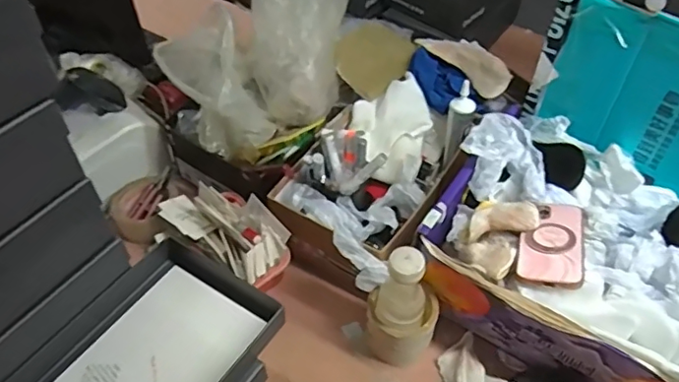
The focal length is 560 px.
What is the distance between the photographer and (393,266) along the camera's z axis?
1.990ft

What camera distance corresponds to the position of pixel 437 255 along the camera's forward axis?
2.170ft

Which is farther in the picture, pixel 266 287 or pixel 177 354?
pixel 266 287

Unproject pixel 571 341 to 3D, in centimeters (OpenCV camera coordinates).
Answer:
(26.2, 16.9, 62.0)

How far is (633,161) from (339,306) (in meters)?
0.446

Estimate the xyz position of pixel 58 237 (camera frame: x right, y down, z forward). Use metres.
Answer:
(-0.278, 0.047, 0.561)

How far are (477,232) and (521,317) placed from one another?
11.6 centimetres

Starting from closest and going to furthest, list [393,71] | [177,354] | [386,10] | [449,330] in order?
[177,354], [449,330], [393,71], [386,10]

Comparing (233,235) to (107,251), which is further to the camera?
(233,235)

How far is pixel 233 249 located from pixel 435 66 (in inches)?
16.75

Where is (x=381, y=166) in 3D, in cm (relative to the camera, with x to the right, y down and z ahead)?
(6.2, -3.4, 81.2)

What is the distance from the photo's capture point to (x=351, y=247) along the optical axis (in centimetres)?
69.4

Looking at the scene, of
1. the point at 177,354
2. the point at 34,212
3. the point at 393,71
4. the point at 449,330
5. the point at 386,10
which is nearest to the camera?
the point at 34,212

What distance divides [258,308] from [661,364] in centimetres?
42.9

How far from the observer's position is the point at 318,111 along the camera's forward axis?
869mm

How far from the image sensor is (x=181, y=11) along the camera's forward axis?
1067 mm

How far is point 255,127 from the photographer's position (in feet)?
2.768

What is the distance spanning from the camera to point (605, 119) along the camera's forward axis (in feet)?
2.463

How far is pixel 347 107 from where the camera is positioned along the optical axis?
0.890m

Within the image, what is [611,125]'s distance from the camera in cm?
75.0

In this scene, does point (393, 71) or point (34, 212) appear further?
point (393, 71)

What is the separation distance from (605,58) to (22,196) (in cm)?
67.6

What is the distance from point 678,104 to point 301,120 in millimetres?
507
